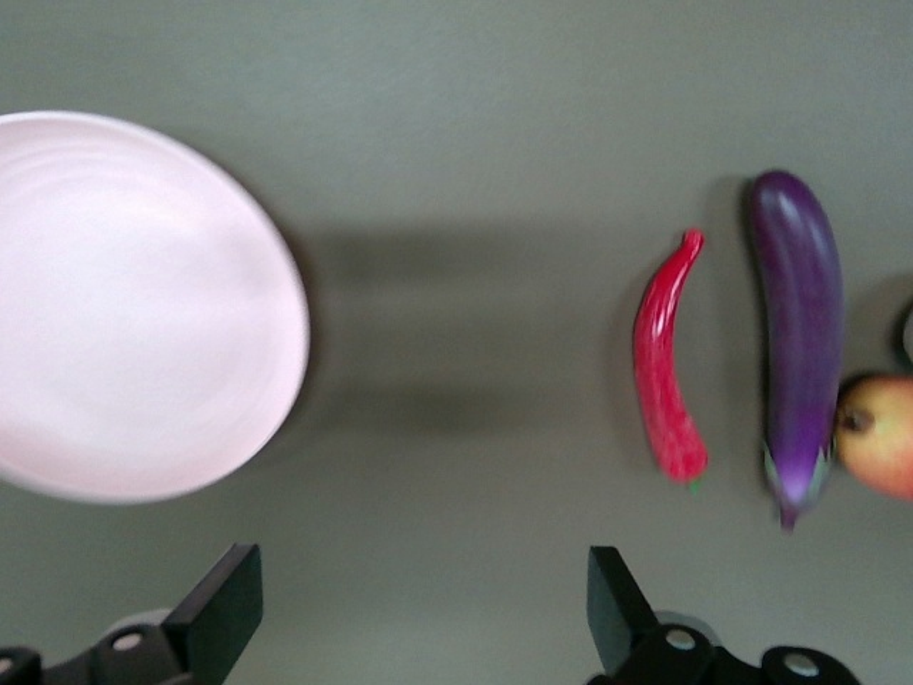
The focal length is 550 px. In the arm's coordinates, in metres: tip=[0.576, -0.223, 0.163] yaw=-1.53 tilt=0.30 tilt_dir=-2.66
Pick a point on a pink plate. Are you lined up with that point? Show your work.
Pink plate: pixel (157, 331)
Going straight down, the gripper lands at: (404, 353)
Offset right in the picture ≈ -0.132 m
Offset up in the picture ≈ 0.023 m
Picture right, in the arm's axes = (cos(yaw), sin(yaw)) = (cos(-1.53), sin(-1.53)) = (0.041, -0.999)
Picture up, in the arm's axes = (-sin(yaw), cos(yaw)) = (0.999, 0.041)
Move = offset right × picture right + offset up × picture up = -0.132 × (0.041, -0.999) + 0.023 × (0.999, 0.041) = (0.018, 0.133) m
New position = tip + move = (0.576, -0.223) + (0.018, 0.133) = (0.594, -0.090) m
Distance to move = √(0.018² + 0.133²) = 0.134 m
Lined up (within 0.02 m)? 0.134 ≥ 0.02, so no
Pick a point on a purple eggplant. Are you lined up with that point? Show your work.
Purple eggplant: pixel (791, 227)
Going straight down, the gripper lands at: (404, 353)
Offset right in the picture ≈ 0.212 m
Offset up in the picture ≈ 0.070 m
Picture right, in the arm's axes = (cos(yaw), sin(yaw)) = (cos(-1.53), sin(-1.53)) = (0.041, -0.999)
Picture up, in the arm's axes = (-sin(yaw), cos(yaw)) = (0.999, 0.041)
Move = offset right × picture right + offset up × picture up = 0.212 × (0.041, -0.999) + 0.070 × (0.999, 0.041) = (0.079, -0.209) m
New position = tip + move = (0.576, -0.223) + (0.079, -0.209) = (0.655, -0.432) m
Distance to move = √(0.079² + (-0.209)²) = 0.223 m
Lined up (within 0.02 m)? 0.223 ≥ 0.02, so no
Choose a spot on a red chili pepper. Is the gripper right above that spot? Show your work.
Red chili pepper: pixel (676, 443)
Going straight down, the gripper lands at: (404, 353)
Offset right in the picture ≈ 0.166 m
Offset up in the picture ≈ -0.063 m
Picture right, in the arm's axes = (cos(yaw), sin(yaw)) = (cos(-1.53), sin(-1.53)) = (0.041, -0.999)
Picture up, in the arm's axes = (-sin(yaw), cos(yaw)) = (0.999, 0.041)
Move = offset right × picture right + offset up × picture up = 0.166 × (0.041, -0.999) + (-0.063) × (0.999, 0.041) = (-0.056, -0.168) m
New position = tip + move = (0.576, -0.223) + (-0.056, -0.168) = (0.520, -0.391) m
Distance to move = √((-0.056)² + (-0.168)²) = 0.177 m
Lined up (within 0.02 m)? 0.177 ≥ 0.02, so no
